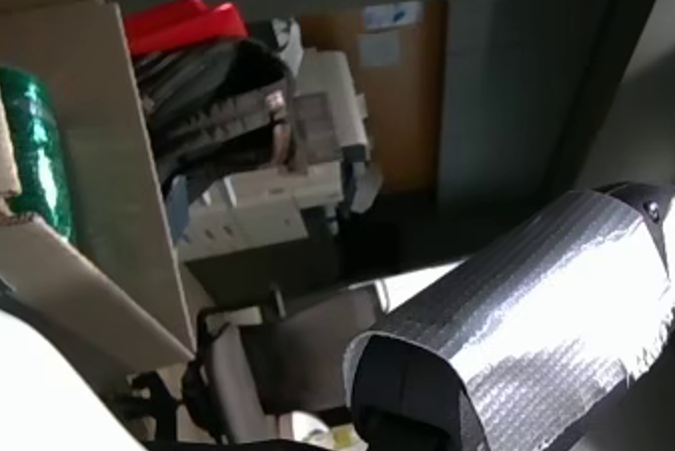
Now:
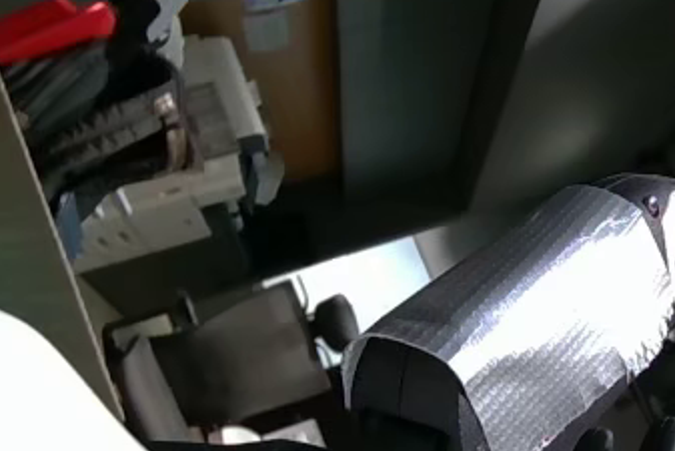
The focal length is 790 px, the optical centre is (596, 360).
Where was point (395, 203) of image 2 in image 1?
[483, 222]
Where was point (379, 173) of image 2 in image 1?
[471, 191]
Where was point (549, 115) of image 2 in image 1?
[640, 147]
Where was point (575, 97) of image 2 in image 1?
[667, 131]
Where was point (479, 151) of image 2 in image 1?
[569, 177]
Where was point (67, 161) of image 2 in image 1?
[182, 145]
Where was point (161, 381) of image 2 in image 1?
[245, 369]
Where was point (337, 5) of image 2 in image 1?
[447, 28]
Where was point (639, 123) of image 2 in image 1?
out of view
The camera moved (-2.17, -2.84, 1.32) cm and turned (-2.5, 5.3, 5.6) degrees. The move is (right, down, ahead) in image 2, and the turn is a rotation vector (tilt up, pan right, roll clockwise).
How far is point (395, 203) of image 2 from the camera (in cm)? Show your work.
Match in image 1: (483, 222)
Lens distortion: small
Corrected for the turn = (483, 222) rotated by (2.5, -5.3, -5.6) degrees = (391, 199)
Shift in x = 391 - 395 = -4 px, too small to triangulate
Estimated depth ≈ 459.0 cm
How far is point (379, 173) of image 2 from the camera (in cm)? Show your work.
Match in image 1: (471, 191)
Lens distortion: small
Corrected for the turn = (471, 191) rotated by (2.5, -5.3, -5.6) degrees = (375, 168)
Shift in y = 168 - 173 = -5 px, too small to triangulate
Estimated depth ≈ 430.0 cm
